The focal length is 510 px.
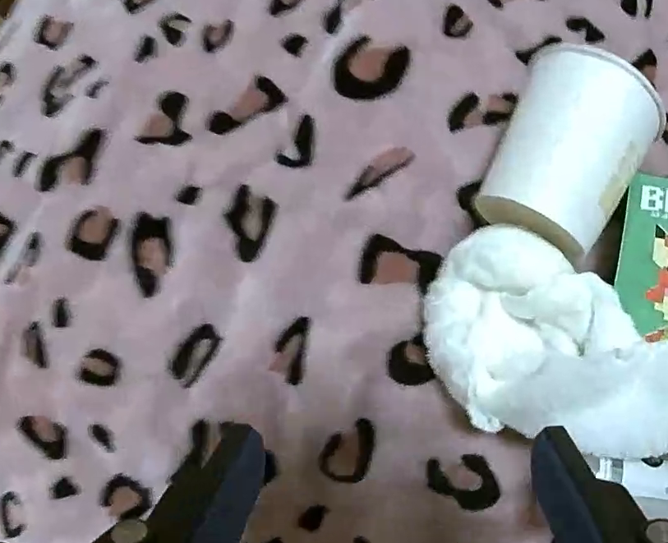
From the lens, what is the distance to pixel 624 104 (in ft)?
0.57

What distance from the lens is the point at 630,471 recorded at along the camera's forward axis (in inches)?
6.08

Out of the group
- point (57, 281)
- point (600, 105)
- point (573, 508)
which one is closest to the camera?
point (573, 508)

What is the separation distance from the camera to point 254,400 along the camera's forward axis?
0.22 meters

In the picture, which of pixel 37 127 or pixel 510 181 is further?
pixel 37 127

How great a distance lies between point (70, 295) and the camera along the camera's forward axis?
23.3 centimetres

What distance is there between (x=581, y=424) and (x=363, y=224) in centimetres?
13.0

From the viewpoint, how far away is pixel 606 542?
0.217 feet

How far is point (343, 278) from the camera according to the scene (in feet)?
0.74

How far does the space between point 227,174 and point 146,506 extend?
6.55 inches

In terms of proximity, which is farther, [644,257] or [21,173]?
[21,173]

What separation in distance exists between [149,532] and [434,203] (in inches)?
7.59

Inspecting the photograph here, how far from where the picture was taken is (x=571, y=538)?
79 mm

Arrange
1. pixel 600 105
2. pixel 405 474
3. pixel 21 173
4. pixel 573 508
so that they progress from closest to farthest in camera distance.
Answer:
pixel 573 508 → pixel 600 105 → pixel 405 474 → pixel 21 173

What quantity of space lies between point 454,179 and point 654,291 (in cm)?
10.7

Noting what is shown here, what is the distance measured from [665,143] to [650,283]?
0.11 m

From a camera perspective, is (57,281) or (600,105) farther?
(57,281)

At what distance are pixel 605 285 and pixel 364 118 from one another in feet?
0.47

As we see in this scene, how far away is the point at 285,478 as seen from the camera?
20.8 centimetres

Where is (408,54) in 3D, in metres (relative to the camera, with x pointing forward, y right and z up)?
(0.249, 0.037, 0.115)

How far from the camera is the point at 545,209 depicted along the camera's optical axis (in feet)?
0.58

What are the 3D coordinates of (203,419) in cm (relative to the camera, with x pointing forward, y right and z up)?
(21.7, -6.0, -6.6)

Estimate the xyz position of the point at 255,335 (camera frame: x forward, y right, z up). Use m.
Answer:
(0.225, -0.036, -0.029)
